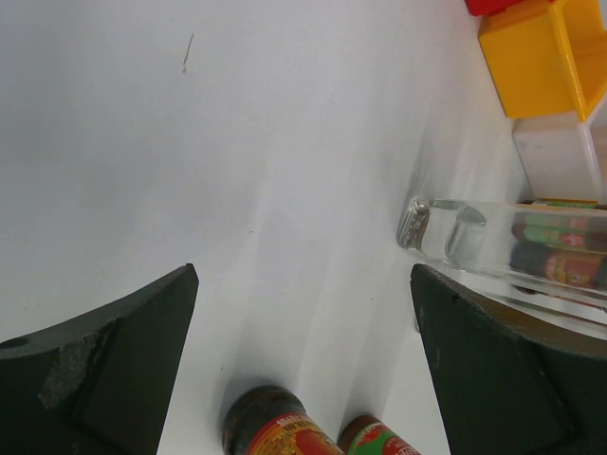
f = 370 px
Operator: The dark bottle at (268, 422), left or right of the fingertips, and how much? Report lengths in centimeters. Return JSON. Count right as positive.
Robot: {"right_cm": -2.4}
